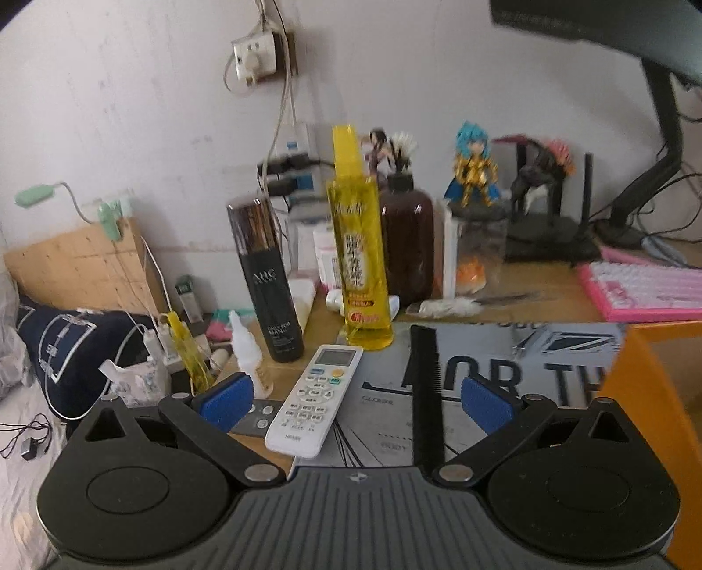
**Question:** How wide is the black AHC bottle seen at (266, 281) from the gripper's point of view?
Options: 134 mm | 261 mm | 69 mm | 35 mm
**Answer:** 35 mm

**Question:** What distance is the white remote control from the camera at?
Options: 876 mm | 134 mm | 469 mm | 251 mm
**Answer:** 251 mm

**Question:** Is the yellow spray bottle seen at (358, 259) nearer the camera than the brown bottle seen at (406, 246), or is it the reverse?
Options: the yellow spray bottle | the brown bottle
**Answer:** the yellow spray bottle

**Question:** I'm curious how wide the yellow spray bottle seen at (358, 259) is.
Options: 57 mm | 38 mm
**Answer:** 38 mm

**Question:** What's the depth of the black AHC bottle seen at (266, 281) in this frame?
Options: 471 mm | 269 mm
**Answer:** 269 mm

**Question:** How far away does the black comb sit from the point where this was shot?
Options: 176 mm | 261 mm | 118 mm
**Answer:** 261 mm

